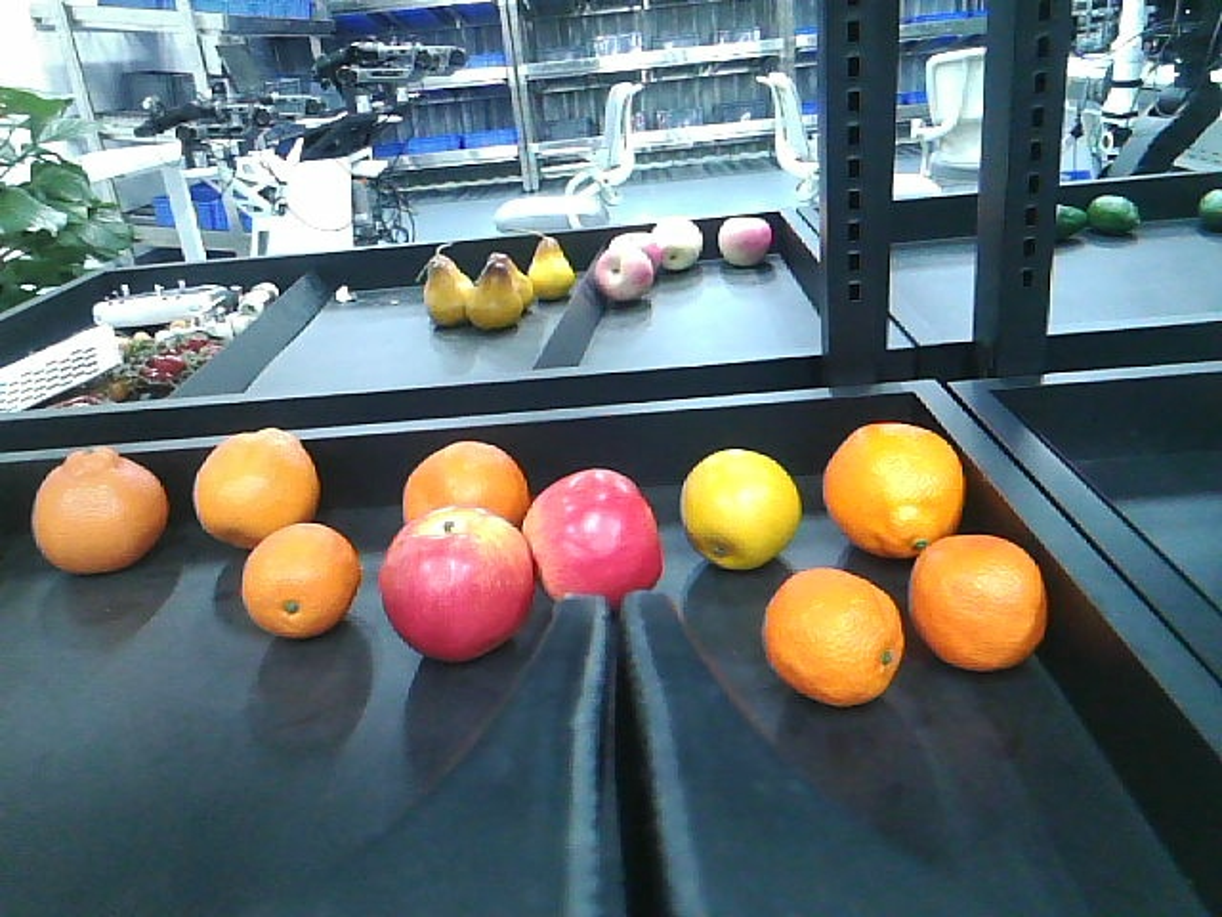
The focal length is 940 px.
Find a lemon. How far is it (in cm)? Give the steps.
Location: (739, 501)
Edges: (680, 509), (800, 509)
Size in pixels = 800 - 680 = 120 px
Actual size ~ 8.3 cm
Distance = focal length * actual size / size in pixels = 940 * 8.3 / 120 = 65.0 cm
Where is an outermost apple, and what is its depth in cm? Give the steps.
Location: (455, 577)
Edges: (380, 585), (533, 585)
Size in pixels = 533 - 380 = 153 px
Actual size ~ 9.5 cm
Distance = focal length * actual size / size in pixels = 940 * 9.5 / 153 = 58.4 cm
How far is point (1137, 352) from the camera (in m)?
0.86
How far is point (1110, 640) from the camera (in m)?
0.47
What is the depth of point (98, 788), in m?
0.53
